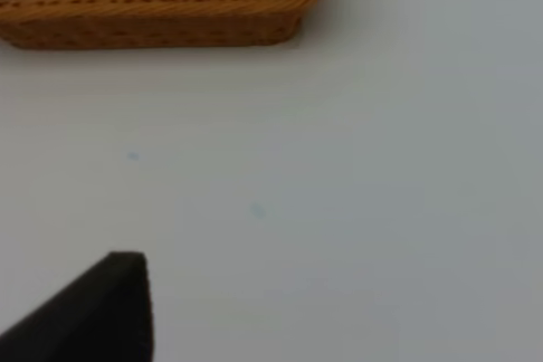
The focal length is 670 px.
[request] Relative to where the hand is now, is the tan basket @ [164, 24] left or right? Tell me briefly.
[reply] Hmm, left.
[request] Along the gripper's pointing direction, how far is the fingertip plane from the tan basket @ [164, 24] (cm)? Tell me briefly.
[reply] Something like 38.9 cm.
